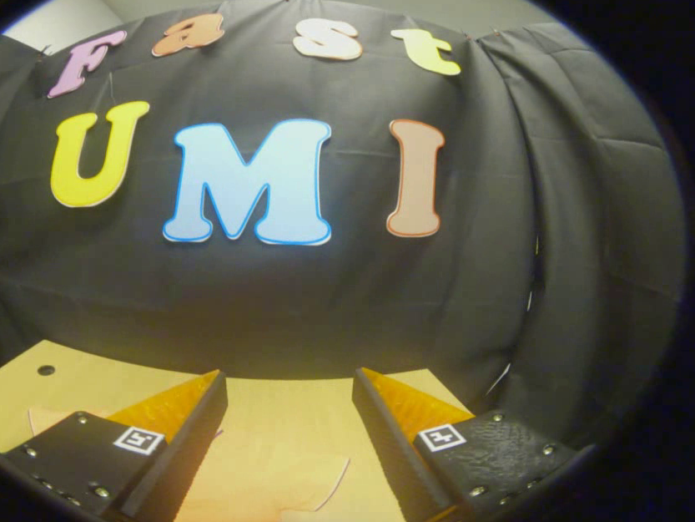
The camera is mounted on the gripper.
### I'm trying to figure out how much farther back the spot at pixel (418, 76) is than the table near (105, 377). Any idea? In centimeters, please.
23.2

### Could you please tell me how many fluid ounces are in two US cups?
Two US cups contain 16 US fluid ounces.

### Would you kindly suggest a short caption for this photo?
Open gripper facing colorful letters on black cloth

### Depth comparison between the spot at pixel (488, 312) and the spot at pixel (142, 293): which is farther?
spot at pixel (488, 312)

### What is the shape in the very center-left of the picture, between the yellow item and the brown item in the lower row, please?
It is a large light blue letter M with a darker blue outline.

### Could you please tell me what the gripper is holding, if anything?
Nothing, it's empty.

